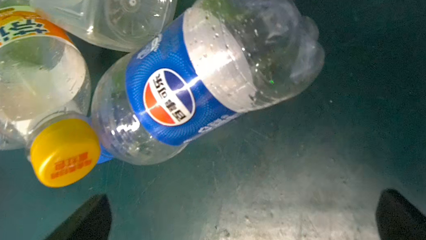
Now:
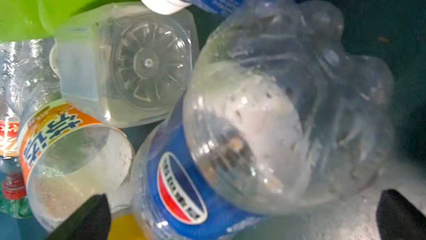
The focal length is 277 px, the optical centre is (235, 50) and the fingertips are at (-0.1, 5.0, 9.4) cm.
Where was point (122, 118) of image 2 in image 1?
[101, 37]
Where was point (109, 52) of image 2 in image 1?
out of view
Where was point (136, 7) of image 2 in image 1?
out of view
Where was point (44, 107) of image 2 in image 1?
[7, 8]
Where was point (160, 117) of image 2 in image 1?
[128, 49]
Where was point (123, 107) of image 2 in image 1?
[105, 28]
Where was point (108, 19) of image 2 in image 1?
out of view
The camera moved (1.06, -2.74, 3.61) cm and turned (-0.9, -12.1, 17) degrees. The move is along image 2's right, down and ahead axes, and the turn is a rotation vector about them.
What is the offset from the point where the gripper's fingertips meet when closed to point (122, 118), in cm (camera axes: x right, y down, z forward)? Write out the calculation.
In image 1: (101, 37)
Lens distortion: small, but non-square pixels can throw off triangulation
Estimated depth ≈ 13.2 cm
Right of the camera = (x - centre x) · depth / focal length = (122 - 235) · 13.2 / 277 = -5.4 cm
Down from the camera = (y - centre y) · depth / focal length = (118 - 50) · 13.2 / 277 = 3.2 cm
From the fingertips = (right, down, depth) - fingertips = (-5.4, 3.2, 13.2) - (-0.1, 5.0, 9.4) = (-5.3, -1.8, 3.8) cm
Between the fingers? no
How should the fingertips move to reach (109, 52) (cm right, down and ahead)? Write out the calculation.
In image 1: out of view, so can't triangulate
Estimated depth ≈ 13.1 cm
Right of the camera = (x - centre x) · depth / focal length = (109 - 235) · 13.1 / 277 = -6.0 cm
Down from the camera = (y - centre y) · depth / focal length = (52 - 50) · 13.1 / 277 = 0.1 cm
From the fingertips = (right, down, depth) - fingertips = (-6.0, 0.1, 13.1) - (-0.1, 5.0, 9.4) = (-5.9, -4.9, 3.7) cm
Between the fingers? no
